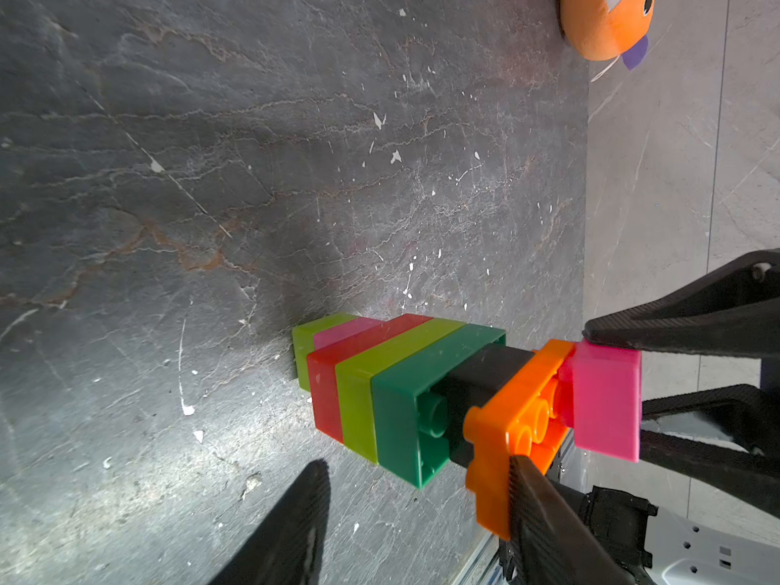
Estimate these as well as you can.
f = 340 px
<question>The orange brick at (510, 393), left or right of the fingertips, and how much?</question>
<answer>Right 2.7 cm.</answer>
<question>If I want the jaws centered on the orange brick at (510, 393) vertically in the wrist view, how far up or down do I go?</question>
<answer>Up 1.8 cm.</answer>
<question>The orange brick at (510, 393): how far in front of the fingers, along the direction the hand points?</question>
<answer>About 1.3 cm.</answer>
